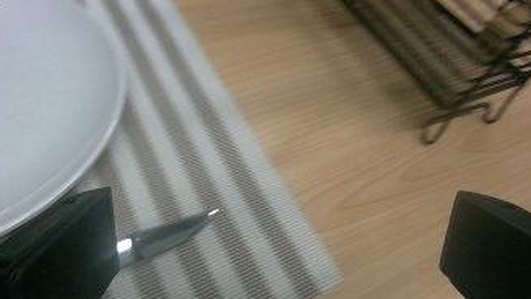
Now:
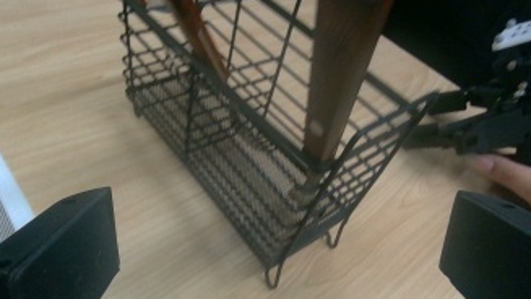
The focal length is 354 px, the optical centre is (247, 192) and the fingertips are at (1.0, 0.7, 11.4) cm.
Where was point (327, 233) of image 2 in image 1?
[486, 105]
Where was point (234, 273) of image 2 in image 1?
[389, 125]
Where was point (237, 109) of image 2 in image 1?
out of view
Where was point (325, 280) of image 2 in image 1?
[482, 150]
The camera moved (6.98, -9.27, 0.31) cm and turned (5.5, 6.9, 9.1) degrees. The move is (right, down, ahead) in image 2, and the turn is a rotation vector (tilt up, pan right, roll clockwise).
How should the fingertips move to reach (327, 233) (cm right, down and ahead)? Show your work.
Match in image 1: (486, 105)
Lens distortion: small
Without the rotation = (486, 105) rotated by (-5.5, -6.9, -9.1) degrees = (412, 115)
Shift in y = 115 - 233 = -118 px
Pixels from centre = 115 - 192 = -77 px
Depth = (focal length * move down - pixels from centre * move ahead) / shift = (354 * (-9.27) - (-77) * 0.31) / (-118) = (-3281.58 - (-23.87)) / (-118) = -3257.71 / (-118) = 27.6 cm
Right of the camera = (x - centre x) * depth / focal length = (327 - 247) * 27.6 / 354 = 6.2 cm
Down from the camera = (y - centre y) * depth / focal length = (233 - 192) * 27.6 / 354 = 3.2 cm
From the fingertips = (right, down, depth) - fingertips = (6.2, 3.2, 27.6) - (1.0, 0.7, 11.4) = (5.2, 2.5, 16.2) cm
Between the fingers? no
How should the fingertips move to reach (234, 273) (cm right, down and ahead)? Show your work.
Match in image 1: (389, 125)
Lens distortion: small
Without the rotation = (389, 125) rotated by (-5.5, -6.9, -9.1) degrees = (331, 144)
Shift in y = 144 - 273 = -129 px
Pixels from centre = 144 - 192 = -48 px
Depth = (focal length * move down - pixels from centre * move ahead) / shift = (354 * (-9.27) - (-48) * 0.31) / (-129) = (-3281.58 - (-14.88)) / (-129) = -3266.7 / (-129) = 25.3 cm
Right of the camera = (x - centre x) * depth / focal length = (234 - 247) * 25.3 / 354 = -0.9 cm
Down from the camera = (y - centre y) * depth / focal length = (273 - 192) * 25.3 / 354 = 5.8 cm
From the fingertips = (right, down, depth) - fingertips = (-0.9, 5.8, 25.3) - (1.0, 0.7, 11.4) = (-1.9, 5.1, 13.9) cm
Between the fingers? no
